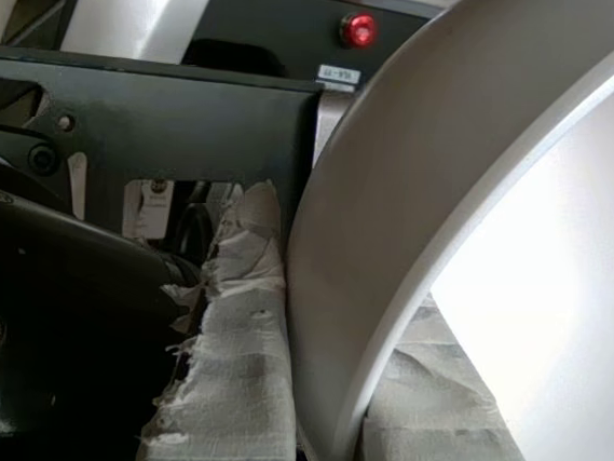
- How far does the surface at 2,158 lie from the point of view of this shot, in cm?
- Close to 23.9 centimeters.
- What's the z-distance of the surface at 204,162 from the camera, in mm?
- 290 millimeters.
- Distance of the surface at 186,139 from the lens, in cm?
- The surface at 186,139 sits about 28.3 centimeters away.
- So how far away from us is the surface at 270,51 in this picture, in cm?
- 57.9 centimeters.
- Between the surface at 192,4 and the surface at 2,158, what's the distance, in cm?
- I get 31.9 centimeters.
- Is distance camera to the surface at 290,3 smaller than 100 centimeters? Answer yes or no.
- yes
